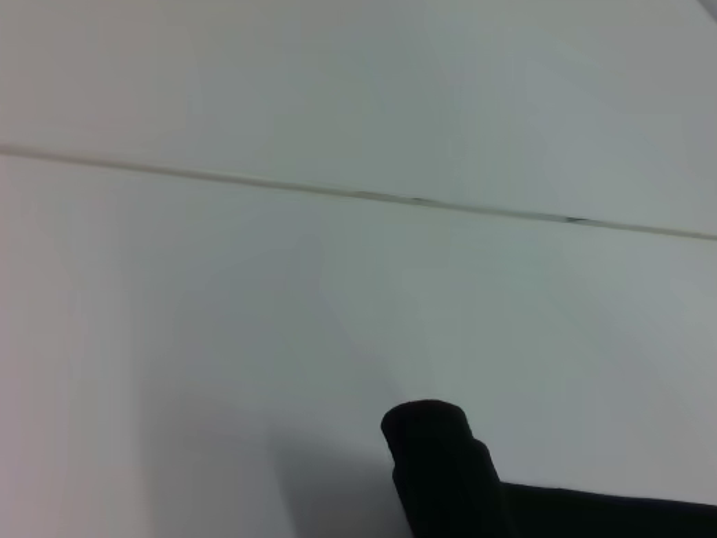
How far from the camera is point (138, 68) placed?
1.063 feet

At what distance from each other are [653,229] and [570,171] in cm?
6.1

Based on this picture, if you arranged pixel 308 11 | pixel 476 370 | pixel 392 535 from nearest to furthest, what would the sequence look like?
pixel 392 535
pixel 476 370
pixel 308 11

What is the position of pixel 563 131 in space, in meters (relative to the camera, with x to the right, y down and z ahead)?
(0.121, -0.081, 0.497)

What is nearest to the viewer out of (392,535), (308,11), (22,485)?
(22,485)

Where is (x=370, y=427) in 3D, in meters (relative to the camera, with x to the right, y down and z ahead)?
(0.004, 0.052, 0.273)

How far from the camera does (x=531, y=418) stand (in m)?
0.320

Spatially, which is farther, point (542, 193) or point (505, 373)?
point (542, 193)

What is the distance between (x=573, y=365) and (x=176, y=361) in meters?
0.180

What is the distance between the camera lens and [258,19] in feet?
1.287

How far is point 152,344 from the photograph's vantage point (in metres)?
0.248

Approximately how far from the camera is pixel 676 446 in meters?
0.359

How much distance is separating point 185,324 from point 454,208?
0.165 meters

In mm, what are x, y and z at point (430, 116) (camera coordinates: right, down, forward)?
(36, -77, 423)

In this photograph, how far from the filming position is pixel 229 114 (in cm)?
33.6

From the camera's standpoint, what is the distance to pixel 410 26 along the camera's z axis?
1.556 ft

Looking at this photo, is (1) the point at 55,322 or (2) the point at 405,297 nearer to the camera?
(1) the point at 55,322

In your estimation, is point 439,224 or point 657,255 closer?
point 439,224

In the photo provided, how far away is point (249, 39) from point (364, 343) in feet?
0.531

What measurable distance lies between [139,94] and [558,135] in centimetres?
26.4

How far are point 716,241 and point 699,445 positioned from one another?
0.190m

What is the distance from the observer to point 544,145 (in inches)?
18.58

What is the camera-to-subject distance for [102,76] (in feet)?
1.018
